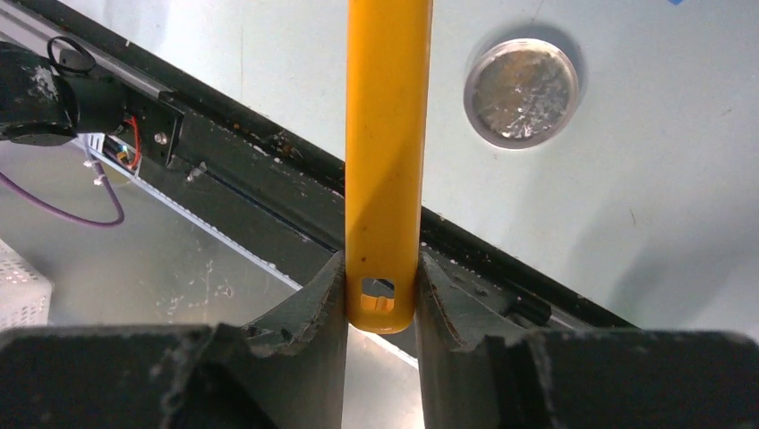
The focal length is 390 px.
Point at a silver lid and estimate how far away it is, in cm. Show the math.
Pixel: (523, 87)
Edge pixels: (483, 55), (559, 131)
Size in the image = √((559 − 483)² + (131 − 55)²) = 107 px
Actual size ≈ 8.7 cm
Depth = focal length × actual size / size in the image = 390 × 8.7 / 107 = 31.7 cm
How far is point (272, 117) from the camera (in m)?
0.404
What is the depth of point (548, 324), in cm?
34.6
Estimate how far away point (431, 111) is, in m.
0.345
